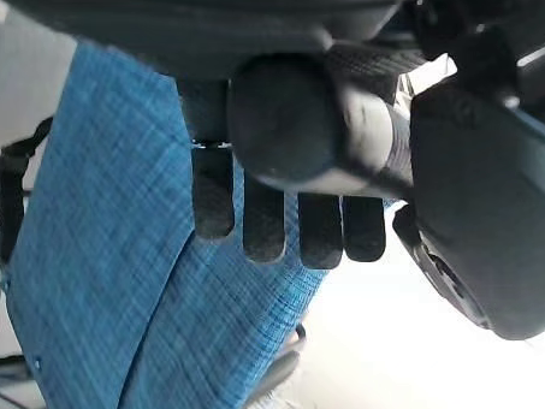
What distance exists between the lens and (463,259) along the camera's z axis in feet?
0.240

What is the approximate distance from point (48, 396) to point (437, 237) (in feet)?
1.664

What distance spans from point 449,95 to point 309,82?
2.6 cm

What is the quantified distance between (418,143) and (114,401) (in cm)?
39.1

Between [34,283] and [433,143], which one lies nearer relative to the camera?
[433,143]

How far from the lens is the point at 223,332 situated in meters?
0.279

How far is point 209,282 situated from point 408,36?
0.258 m

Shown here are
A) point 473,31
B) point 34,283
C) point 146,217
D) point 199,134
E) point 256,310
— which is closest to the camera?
point 473,31

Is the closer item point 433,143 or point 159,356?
point 433,143

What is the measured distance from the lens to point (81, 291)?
1.325 feet

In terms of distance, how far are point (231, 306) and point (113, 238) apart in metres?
0.165

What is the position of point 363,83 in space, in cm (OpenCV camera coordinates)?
(2.1, -2.8, 8.2)

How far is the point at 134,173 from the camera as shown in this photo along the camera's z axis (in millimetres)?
369

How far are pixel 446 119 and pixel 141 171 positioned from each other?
1.117ft

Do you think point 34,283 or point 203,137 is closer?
point 203,137

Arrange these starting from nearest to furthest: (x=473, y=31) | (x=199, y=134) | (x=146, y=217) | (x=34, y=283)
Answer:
(x=473, y=31)
(x=199, y=134)
(x=146, y=217)
(x=34, y=283)

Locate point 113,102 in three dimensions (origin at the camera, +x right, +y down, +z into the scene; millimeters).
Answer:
(-168, -109, 401)

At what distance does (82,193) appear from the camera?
41.3 centimetres

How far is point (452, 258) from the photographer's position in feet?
0.248

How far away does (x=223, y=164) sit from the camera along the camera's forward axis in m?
0.134

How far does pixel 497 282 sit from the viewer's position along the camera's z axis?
69mm

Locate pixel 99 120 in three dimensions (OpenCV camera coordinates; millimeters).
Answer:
(-188, -92, 413)

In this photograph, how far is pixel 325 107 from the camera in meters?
0.071
